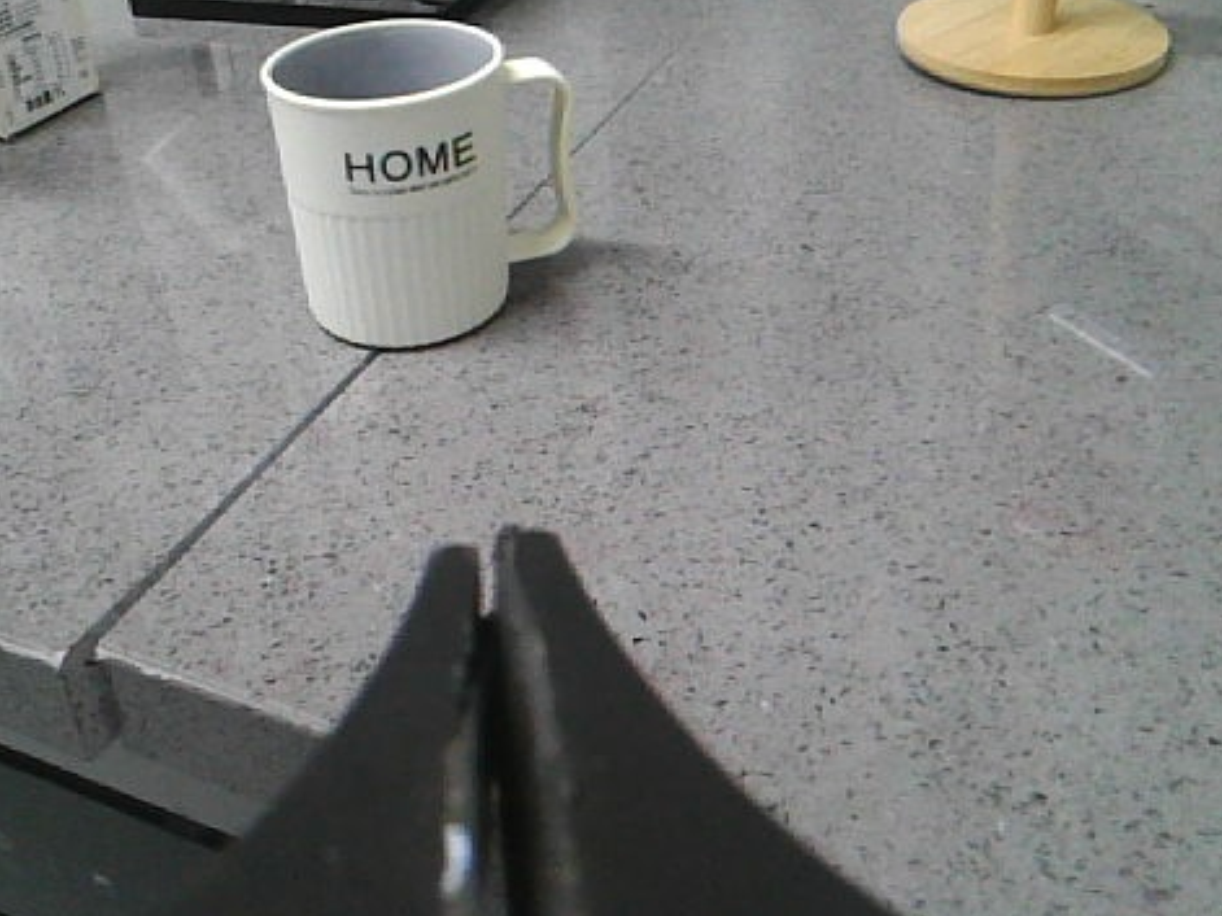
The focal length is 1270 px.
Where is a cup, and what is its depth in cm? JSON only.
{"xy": [393, 110], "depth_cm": 40.2}
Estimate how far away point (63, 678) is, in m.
0.340
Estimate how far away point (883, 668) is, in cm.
31.3
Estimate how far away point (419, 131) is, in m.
0.408
